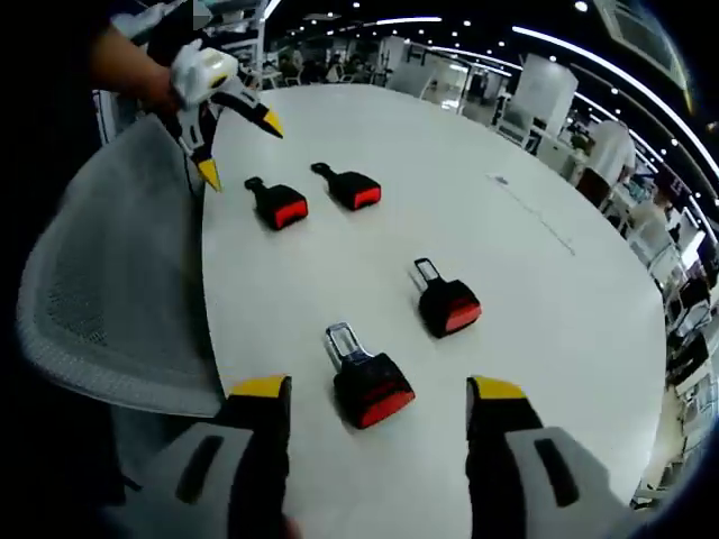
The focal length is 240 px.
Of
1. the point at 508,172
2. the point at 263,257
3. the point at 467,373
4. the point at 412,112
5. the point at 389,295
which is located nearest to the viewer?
the point at 467,373

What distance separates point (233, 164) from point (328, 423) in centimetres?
63.9

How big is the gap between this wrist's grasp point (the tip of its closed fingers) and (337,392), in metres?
0.072

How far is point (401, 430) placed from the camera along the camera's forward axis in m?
0.165

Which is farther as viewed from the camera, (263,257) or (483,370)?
(263,257)

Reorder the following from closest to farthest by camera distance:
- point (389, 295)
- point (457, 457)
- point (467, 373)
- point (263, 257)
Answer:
point (457, 457) < point (467, 373) < point (389, 295) < point (263, 257)

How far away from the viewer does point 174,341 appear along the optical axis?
175 millimetres

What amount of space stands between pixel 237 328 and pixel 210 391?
73 millimetres

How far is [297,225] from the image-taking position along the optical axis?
340 mm

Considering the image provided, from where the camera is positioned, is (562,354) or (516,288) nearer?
(562,354)

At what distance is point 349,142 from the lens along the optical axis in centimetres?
66.8

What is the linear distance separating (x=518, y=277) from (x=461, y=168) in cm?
43.0

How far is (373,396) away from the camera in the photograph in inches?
6.39

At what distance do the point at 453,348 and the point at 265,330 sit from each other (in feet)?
0.622

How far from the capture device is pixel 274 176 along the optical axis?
18.11 inches

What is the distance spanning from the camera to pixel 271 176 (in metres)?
0.458

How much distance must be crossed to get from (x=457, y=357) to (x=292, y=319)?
0.171 m

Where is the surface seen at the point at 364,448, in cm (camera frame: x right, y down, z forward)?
(-0.2, 13.7, 15.3)

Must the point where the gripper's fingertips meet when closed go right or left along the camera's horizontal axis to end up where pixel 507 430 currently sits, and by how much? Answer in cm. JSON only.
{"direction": "right", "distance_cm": 4.2}

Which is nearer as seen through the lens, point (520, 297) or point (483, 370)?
point (483, 370)

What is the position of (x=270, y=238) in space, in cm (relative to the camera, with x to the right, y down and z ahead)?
(-13.6, -5.2, 31.5)

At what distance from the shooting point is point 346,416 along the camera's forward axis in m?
0.171

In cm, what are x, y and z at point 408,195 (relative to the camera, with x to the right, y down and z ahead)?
(8.0, -15.3, 43.5)

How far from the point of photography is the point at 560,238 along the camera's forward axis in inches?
16.56

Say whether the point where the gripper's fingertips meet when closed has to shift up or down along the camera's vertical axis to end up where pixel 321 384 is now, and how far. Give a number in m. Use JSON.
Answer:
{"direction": "down", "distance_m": 0.033}

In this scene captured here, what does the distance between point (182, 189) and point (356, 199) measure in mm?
357

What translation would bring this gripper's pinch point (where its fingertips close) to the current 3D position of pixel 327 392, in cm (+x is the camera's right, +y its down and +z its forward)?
(-3.7, 3.8, 5.9)
